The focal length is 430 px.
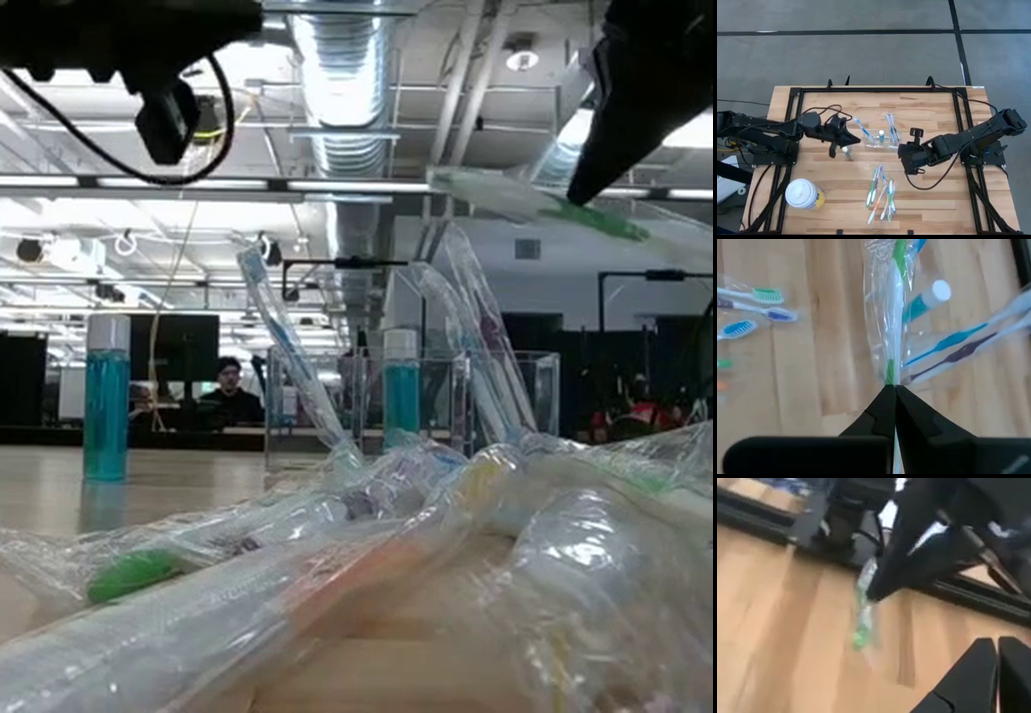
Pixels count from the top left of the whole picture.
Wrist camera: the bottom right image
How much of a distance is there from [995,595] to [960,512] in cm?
46.5

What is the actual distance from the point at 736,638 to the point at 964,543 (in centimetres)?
27.2

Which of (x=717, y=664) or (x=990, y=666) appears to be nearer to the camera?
(x=990, y=666)

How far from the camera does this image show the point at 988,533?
11.13 inches

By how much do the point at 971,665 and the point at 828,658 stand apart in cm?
40.4

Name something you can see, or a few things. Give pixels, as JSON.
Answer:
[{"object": "green brush", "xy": [860, 617]}]

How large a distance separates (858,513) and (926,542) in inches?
13.61

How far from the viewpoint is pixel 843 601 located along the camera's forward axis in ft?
1.902

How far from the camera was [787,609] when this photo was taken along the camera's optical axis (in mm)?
526

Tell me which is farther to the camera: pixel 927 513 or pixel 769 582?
pixel 769 582

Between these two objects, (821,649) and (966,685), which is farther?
(821,649)

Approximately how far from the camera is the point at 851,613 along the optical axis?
1.847 feet

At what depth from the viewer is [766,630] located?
1.593 feet

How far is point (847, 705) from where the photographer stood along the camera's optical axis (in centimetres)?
43.4

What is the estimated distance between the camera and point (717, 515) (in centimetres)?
62.9

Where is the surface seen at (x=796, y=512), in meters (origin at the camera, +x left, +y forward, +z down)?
(0.121, 0.730, -0.135)

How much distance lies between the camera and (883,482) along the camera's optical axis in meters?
0.585

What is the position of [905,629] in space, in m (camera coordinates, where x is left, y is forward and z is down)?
(-0.044, 0.576, 0.045)
